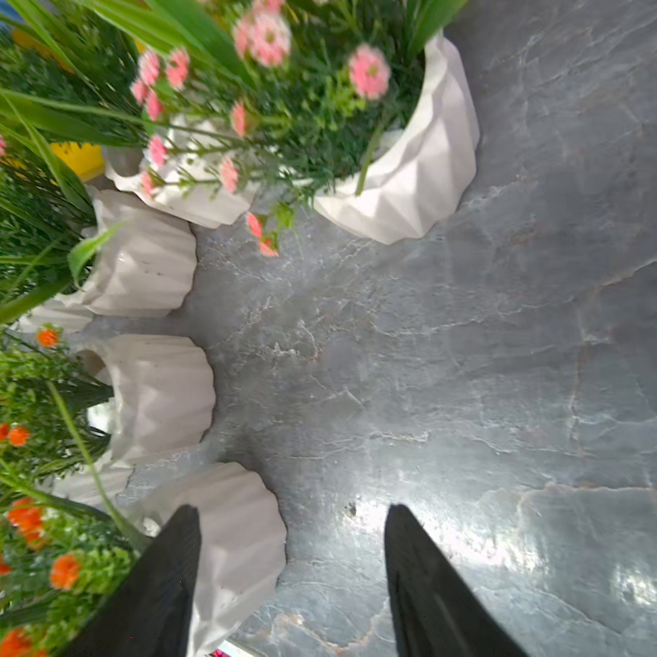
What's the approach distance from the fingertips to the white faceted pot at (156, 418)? Approximately 5.1 inches.
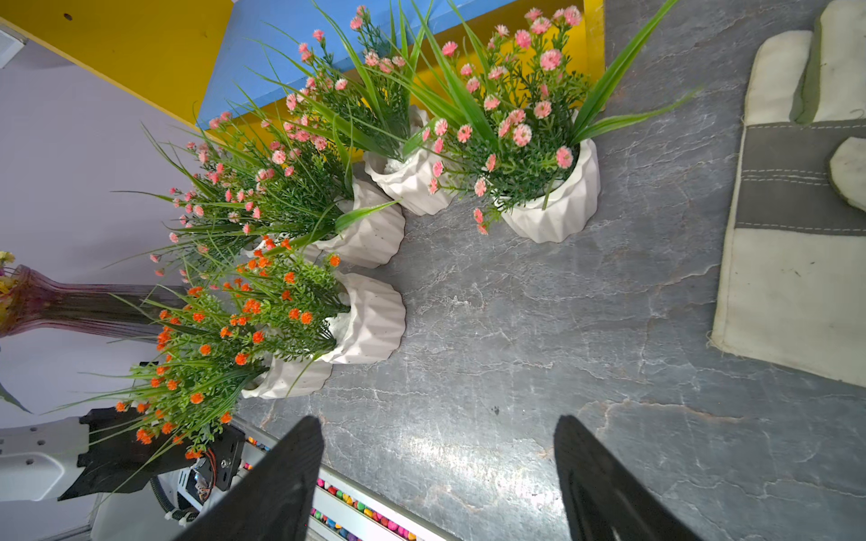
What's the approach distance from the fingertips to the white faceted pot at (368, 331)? Approximately 6.8 inches.
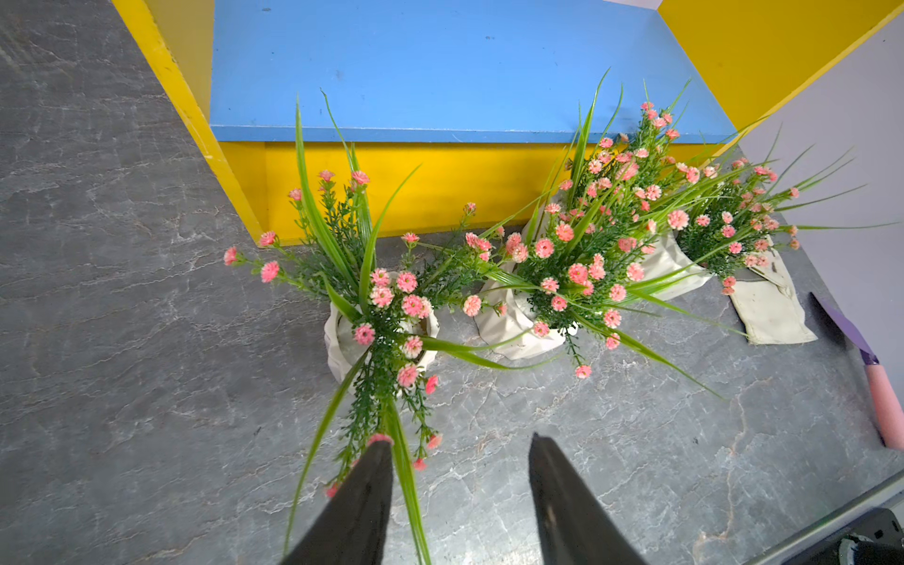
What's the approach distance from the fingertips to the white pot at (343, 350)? Approximately 4.6 inches.
